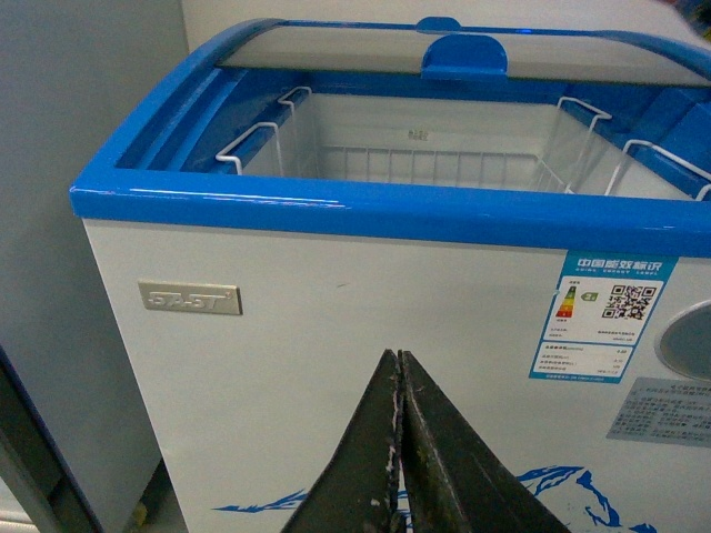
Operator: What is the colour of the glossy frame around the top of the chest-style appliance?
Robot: Blue.
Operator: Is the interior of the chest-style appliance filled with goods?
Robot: No, it appears empty.
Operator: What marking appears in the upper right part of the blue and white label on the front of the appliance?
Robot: A square black-and-white QR code is printed on the label.
Operator: Distance between the point at (576, 294) and the small metal nameplate at (190, 298) please
(in metres)
Robot: About 0.246 m apart.
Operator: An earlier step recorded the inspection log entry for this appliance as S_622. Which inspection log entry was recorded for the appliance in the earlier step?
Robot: S_622.
